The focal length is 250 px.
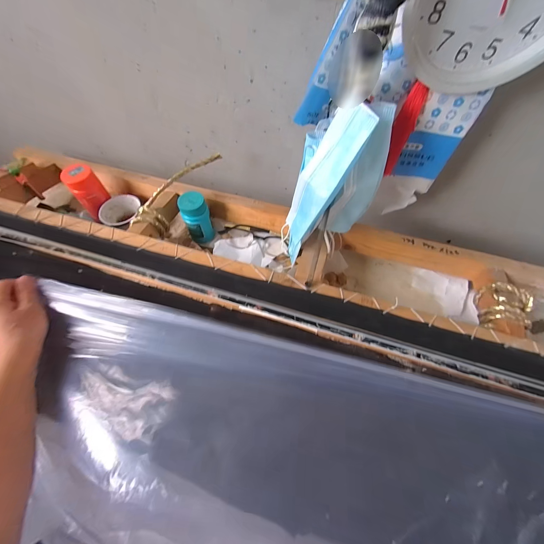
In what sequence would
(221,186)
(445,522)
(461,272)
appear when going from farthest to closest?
(221,186)
(461,272)
(445,522)

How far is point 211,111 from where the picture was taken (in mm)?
429

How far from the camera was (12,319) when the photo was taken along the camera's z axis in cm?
32.9

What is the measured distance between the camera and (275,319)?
1.265ft

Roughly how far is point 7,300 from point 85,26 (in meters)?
0.41

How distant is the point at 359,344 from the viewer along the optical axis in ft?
1.21

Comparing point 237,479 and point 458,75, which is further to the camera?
point 237,479

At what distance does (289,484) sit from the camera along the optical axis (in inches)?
13.23

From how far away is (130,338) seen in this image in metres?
0.37

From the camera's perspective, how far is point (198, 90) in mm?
405

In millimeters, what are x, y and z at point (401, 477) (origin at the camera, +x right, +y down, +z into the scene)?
(150, 238, 288)

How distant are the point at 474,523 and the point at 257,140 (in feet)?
1.92

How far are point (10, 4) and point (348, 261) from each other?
2.135ft

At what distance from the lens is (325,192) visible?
0.28 meters

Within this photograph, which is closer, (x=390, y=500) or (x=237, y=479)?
(x=390, y=500)

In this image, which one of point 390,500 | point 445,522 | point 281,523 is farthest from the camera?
point 281,523

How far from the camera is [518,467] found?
0.927ft

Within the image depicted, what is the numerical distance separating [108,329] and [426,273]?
0.53m

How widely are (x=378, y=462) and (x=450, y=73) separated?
1.484ft

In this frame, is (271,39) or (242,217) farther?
(242,217)

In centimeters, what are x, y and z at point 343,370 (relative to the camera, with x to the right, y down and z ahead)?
(10.7, 14.7, 37.2)

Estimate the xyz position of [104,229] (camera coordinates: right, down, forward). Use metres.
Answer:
(-0.257, -0.065, 0.382)

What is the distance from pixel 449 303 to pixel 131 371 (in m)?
0.51
